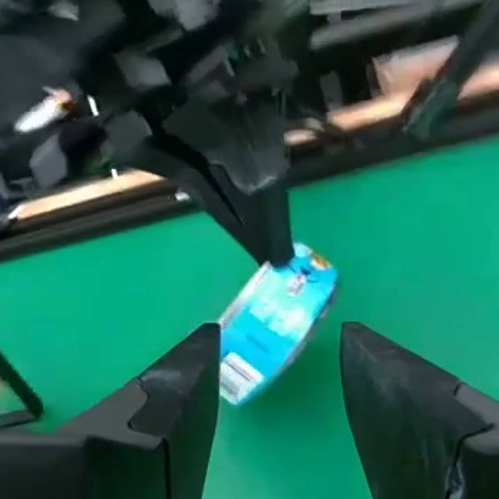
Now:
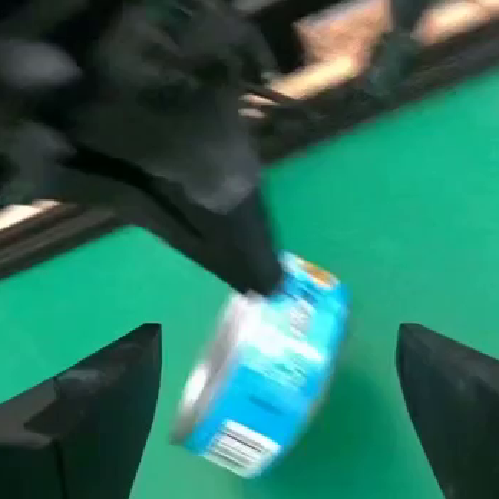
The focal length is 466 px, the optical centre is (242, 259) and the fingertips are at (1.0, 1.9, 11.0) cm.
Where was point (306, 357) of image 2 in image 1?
[294, 315]
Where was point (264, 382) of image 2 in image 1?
[260, 326]
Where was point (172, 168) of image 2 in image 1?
[222, 158]
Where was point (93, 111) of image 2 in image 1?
[171, 108]
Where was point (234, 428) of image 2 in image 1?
[233, 358]
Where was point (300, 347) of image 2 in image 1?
[291, 307]
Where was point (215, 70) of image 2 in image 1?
[264, 89]
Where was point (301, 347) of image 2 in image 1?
[292, 307]
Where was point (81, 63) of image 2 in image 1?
[171, 76]
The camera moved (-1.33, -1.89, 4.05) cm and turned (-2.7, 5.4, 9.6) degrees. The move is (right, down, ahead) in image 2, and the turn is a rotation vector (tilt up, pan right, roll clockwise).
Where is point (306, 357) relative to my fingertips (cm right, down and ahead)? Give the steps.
Same point in image 1: (294, 315)
Lens distortion: small
Corrected for the turn = (294, 315) rotated by (2.7, -5.4, -9.6) degrees = (257, 287)
Disparity in y = 287 - 357 = -70 px
Pixels from centre = 287 - 259 = 28 px
Depth = (focal length * move down - pixels from centre * move ahead) / disparity = (466 * (-1.89) - 28 * 4.05) / (-70) = (-880.74 - 113.4) / (-70) = -994.14 / (-70) = 14.2 cm
Right of the camera = (x - centre x) * depth / focal length = (306 - 242) * 14.2 / 466 = 2.0 cm
Down from the camera = (y - centre y) * depth / focal length = (357 - 259) * 14.2 / 466 = 3.0 cm
From the fingertips = (right, down, depth) - fingertips = (2.0, 3.0, 14.2) - (1.0, 1.9, 11.0) = (1.0, 1.1, 3.2) cm
Would the fingertips close on that exact spot? no
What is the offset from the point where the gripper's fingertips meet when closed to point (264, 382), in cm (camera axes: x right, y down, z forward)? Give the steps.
Same point in image 1: (260, 326)
Lens distortion: small
Corrected for the turn = (260, 326) rotated by (2.7, -5.4, -9.6) degrees = (225, 304)
Disparity in y = 304 - 382 = -78 px
Pixels from centre = 304 - 259 = 45 px
Depth = (focal length * move down - pixels from centre * move ahead) / disparity = (466 * (-1.89) - 45 * 4.05) / (-78) = (-880.74 - 182.25) / (-78) = -1062.99 / (-78) = 13.6 cm
Right of the camera = (x - centre x) * depth / focal length = (264 - 242) * 13.6 / 466 = 0.6 cm
Down from the camera = (y - centre y) * depth / focal length = (382 - 259) * 13.6 / 466 = 3.6 cm
From the fingertips = (right, down, depth) - fingertips = (0.6, 3.6, 13.6) - (1.0, 1.9, 11.0) = (-0.4, 1.7, 2.6) cm
Would the fingertips close on that exact spot? no
